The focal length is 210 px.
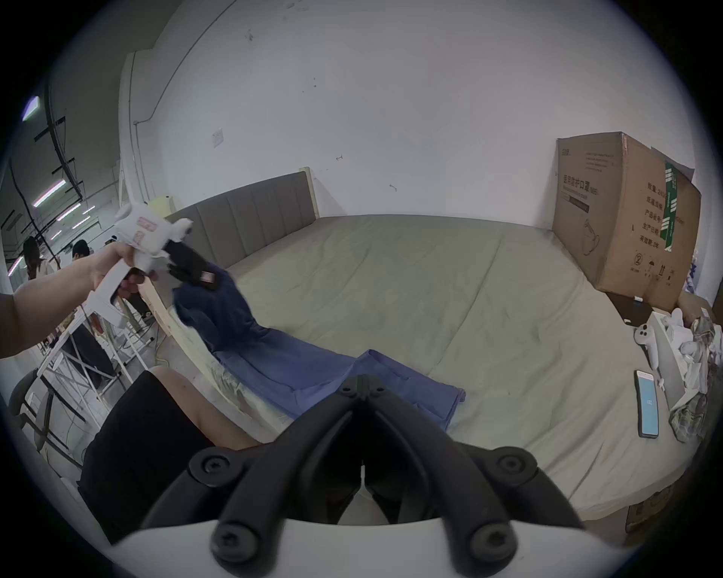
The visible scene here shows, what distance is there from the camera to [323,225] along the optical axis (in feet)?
4.017

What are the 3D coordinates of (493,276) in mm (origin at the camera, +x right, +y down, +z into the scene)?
(375, -38, 533)

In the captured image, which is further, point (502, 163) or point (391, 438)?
point (502, 163)

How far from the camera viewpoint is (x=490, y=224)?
0.903 metres

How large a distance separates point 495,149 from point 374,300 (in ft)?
3.267

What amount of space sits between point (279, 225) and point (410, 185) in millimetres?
794

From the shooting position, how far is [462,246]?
0.721 meters

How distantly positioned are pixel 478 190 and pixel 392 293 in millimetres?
855

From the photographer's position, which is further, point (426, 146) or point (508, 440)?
point (426, 146)

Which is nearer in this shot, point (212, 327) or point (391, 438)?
point (391, 438)

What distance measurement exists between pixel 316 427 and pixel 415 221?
3.633 feet

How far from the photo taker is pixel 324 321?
1.568 feet

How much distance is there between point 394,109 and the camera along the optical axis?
882 mm

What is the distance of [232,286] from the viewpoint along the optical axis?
35.7cm

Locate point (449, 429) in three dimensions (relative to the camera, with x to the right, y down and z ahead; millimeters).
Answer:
(123, 194, 240)

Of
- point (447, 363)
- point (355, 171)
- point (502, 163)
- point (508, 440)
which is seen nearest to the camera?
point (508, 440)

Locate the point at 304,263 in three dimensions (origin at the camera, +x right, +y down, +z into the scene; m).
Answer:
(-0.211, -0.097, 0.780)

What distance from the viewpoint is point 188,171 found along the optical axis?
6.342ft

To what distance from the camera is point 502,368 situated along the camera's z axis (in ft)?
0.985

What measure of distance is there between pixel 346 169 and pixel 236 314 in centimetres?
117.5

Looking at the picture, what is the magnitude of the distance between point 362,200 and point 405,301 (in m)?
0.996

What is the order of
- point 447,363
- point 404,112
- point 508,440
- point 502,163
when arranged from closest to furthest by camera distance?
point 508,440 < point 447,363 < point 502,163 < point 404,112

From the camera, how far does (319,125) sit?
110.1 centimetres
